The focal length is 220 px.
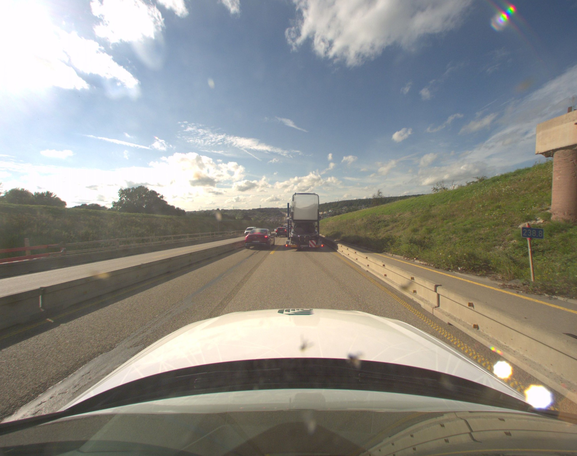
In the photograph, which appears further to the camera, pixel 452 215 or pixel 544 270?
pixel 452 215

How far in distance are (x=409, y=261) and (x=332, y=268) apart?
3.81m

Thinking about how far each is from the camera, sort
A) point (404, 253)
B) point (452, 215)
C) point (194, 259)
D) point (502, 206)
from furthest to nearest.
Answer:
1. point (452, 215)
2. point (502, 206)
3. point (404, 253)
4. point (194, 259)

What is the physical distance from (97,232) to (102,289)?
58085mm

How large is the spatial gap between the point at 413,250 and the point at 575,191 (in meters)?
6.07

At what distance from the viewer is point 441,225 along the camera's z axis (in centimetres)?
1462

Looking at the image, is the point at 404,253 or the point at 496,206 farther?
the point at 496,206

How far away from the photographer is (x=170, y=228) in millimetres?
77685

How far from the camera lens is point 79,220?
48610mm

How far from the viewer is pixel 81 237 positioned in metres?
43.1

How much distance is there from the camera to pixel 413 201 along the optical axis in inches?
1292

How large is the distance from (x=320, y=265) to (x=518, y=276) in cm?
560

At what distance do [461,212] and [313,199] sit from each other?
10216 mm

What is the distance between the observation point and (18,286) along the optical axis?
20.5 feet

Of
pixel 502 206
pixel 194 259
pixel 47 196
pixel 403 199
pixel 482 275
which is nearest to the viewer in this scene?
pixel 482 275

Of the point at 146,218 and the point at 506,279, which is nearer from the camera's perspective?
the point at 506,279

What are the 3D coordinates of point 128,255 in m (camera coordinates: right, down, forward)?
(-11.29, 1.95, 14.84)

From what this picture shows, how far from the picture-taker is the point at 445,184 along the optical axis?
58.0 meters

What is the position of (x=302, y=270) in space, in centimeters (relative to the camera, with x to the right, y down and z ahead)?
(36, 153, 762)

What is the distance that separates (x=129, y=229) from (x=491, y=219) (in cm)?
7157

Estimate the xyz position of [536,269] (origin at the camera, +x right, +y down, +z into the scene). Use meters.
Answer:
(6.18, 1.08, 5.47)

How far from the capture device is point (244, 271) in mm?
7694

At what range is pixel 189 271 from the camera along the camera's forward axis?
7740 mm
